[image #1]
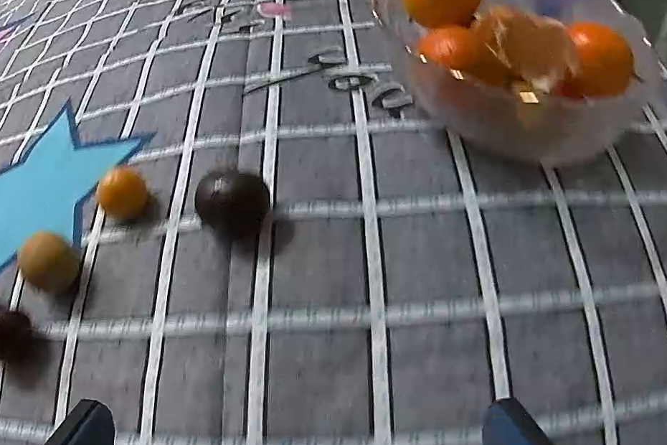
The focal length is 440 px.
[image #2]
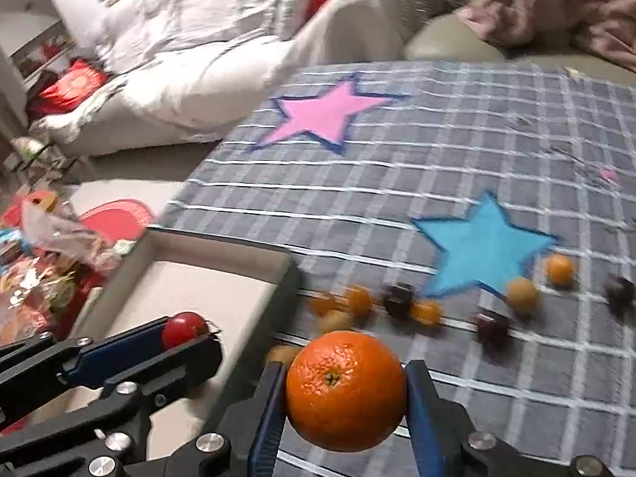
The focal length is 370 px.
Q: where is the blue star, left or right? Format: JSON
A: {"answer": "right"}
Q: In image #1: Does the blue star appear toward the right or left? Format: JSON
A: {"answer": "left"}
